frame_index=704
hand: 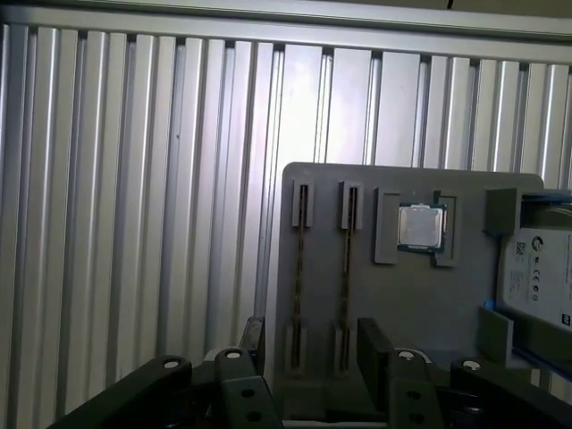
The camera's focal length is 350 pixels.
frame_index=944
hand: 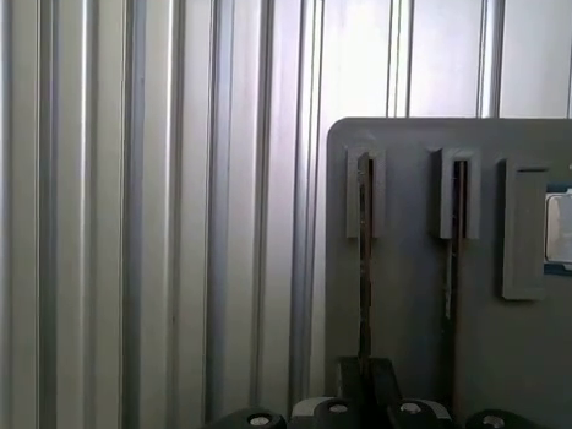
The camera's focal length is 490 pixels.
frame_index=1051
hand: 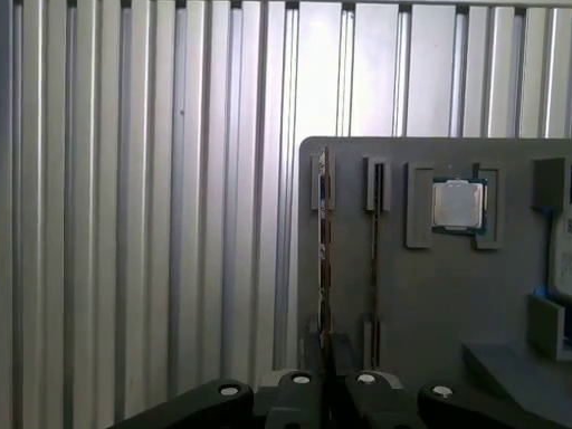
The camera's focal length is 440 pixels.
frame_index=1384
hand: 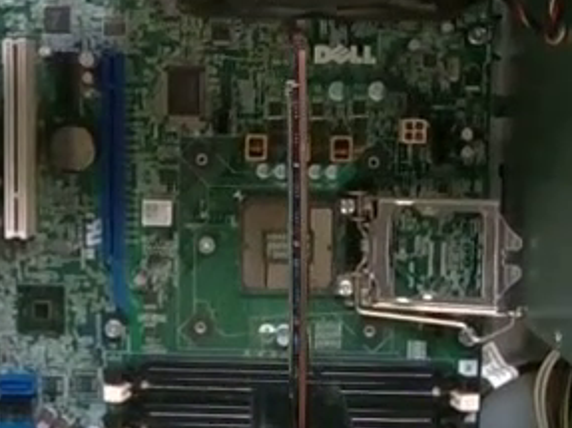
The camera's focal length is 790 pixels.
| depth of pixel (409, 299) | 34.0 cm |
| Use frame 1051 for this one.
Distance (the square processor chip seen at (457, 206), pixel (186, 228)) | 18.8 cm |
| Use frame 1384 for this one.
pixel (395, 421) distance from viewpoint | 35.4 cm |
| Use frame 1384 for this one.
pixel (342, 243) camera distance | 34.8 cm |
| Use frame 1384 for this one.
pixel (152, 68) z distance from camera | 34.0 cm |
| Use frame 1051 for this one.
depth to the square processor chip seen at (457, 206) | 29.1 cm |
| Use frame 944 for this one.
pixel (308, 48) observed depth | 21.2 cm |
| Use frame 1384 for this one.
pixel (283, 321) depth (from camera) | 35.3 cm |
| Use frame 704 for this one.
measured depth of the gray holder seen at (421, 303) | 27.6 cm |
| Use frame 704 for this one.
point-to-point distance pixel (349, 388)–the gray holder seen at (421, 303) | 8.8 cm |
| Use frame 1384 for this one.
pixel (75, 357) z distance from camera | 35.5 cm |
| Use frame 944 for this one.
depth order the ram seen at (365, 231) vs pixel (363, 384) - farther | the ram seen at (365, 231) |
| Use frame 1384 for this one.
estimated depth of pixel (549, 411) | 36.2 cm |
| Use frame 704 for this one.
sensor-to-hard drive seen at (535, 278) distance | 23.1 cm |
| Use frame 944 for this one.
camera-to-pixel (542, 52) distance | 19.8 cm |
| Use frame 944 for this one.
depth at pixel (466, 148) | 19.7 cm |
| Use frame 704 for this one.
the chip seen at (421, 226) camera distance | 26.6 cm |
